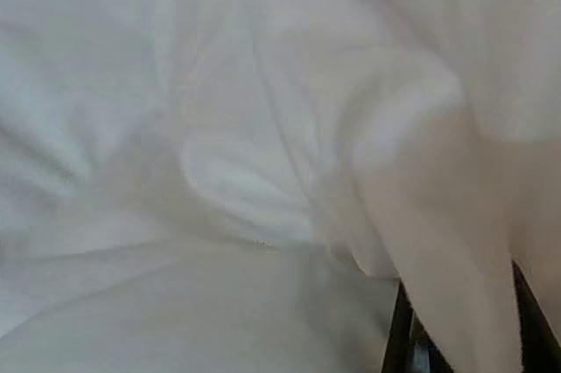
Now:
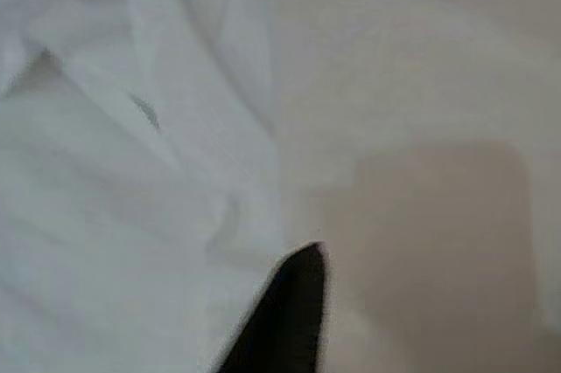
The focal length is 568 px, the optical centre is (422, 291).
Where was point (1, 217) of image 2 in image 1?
out of view
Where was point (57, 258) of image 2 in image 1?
out of view
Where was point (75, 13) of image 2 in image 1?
out of view
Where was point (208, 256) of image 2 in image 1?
out of view
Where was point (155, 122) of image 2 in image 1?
out of view
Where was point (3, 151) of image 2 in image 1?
out of view
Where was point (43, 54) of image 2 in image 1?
out of view
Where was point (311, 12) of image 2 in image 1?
out of view
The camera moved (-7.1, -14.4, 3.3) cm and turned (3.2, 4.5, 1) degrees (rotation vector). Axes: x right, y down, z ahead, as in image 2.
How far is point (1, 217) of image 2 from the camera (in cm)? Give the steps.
Match in image 1: out of view, so can't triangulate
Estimated depth ≈ 19.8 cm
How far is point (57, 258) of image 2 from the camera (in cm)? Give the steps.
Match in image 1: out of view, so can't triangulate
Estimated depth ≈ 19.3 cm
